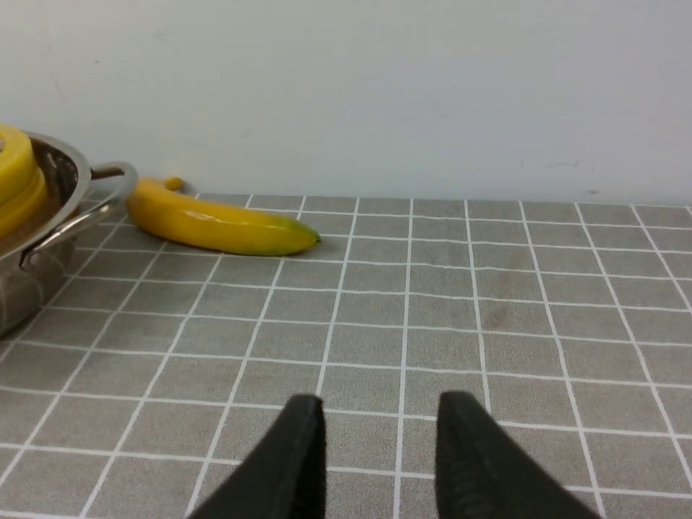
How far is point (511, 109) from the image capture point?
0.51 metres

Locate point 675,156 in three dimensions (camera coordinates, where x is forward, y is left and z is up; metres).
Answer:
(0.520, -0.261, 0.081)

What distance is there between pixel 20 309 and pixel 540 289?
0.32 metres

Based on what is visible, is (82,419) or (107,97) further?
(107,97)

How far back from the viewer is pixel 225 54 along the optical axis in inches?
19.60

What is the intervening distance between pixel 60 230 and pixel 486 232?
0.29 meters

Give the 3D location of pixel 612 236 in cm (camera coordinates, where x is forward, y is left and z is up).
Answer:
(48.5, -19.7, 1.7)

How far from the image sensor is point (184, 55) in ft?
1.64

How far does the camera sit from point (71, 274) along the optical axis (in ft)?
1.47

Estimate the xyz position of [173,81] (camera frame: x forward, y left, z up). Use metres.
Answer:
(0.514, 0.135, 0.139)

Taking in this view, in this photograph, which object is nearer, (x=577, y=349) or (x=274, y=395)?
(x=274, y=395)

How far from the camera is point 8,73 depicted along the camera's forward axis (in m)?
0.52

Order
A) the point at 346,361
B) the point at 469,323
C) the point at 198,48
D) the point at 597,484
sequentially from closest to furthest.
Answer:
1. the point at 597,484
2. the point at 346,361
3. the point at 469,323
4. the point at 198,48

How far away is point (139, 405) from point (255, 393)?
0.06 meters

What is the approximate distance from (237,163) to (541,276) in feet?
0.88

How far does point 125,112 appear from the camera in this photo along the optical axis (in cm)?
53.2

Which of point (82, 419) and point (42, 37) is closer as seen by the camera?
point (82, 419)

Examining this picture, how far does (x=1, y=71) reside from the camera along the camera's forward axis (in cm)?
51.8

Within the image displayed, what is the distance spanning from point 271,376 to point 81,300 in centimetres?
14.9

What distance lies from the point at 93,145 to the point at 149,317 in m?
0.22

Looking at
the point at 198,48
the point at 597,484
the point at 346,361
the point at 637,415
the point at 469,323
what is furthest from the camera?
the point at 198,48

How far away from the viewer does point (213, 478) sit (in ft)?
0.97

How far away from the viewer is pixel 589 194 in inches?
21.48
